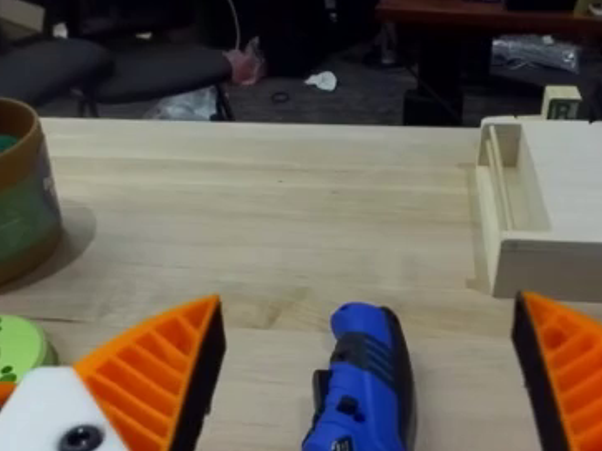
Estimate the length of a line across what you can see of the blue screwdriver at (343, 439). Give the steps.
True size ≈ 5.6 cm
Edge pixels: (304, 438), (412, 442)
Size in pixels = √((412 - 304)² + (442 - 438)²) = 108 px
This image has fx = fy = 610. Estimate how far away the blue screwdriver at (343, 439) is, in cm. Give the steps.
Distance = focal length × true size / size in pixels = 610 × 5.6 / 108 = 31.6 cm
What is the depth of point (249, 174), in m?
0.567
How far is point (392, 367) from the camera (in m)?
0.334
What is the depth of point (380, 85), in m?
3.017
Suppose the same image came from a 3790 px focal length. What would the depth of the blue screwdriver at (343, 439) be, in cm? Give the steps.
Distance = focal length × true size / size in pixels = 3790 × 5.6 / 108 = 196.5 cm
